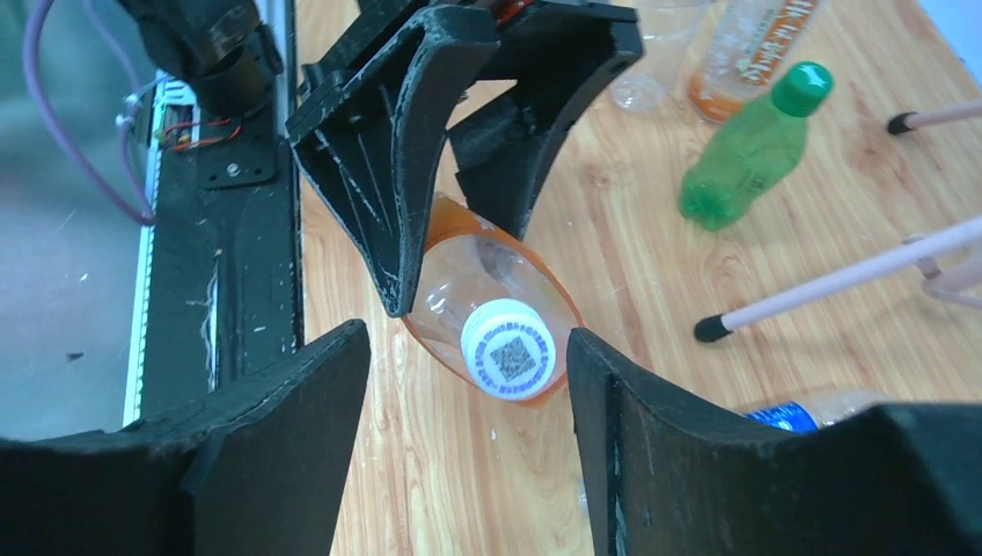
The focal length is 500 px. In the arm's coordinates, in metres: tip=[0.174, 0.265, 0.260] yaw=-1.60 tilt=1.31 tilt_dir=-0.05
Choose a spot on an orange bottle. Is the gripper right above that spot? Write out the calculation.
Orange bottle: at (492, 319)
Going straight down, the gripper lands at: (466, 343)
Offset right in the image: about 0.008 m
Offset up in the image: about 0.006 m
Image right, in the arm's axes = (cos(yaw), sin(yaw)) = (cos(-1.60), sin(-1.60)) = (-0.029, -1.000)
Image up, in the arm's axes = (-sin(yaw), cos(yaw)) = (1.000, -0.029)
Move = offset right * image right + offset up * image up = 0.008 * (-0.029, -1.000) + 0.006 * (1.000, -0.029) = (0.006, -0.008) m
Target = tip + move = (0.174, 0.265) + (0.006, -0.008) = (0.180, 0.257) m
Distance to move = sqrt(0.006^2 + (-0.008)^2) = 0.010 m
Lined up (within 0.02 m)? 0.010 < 0.02, so yes
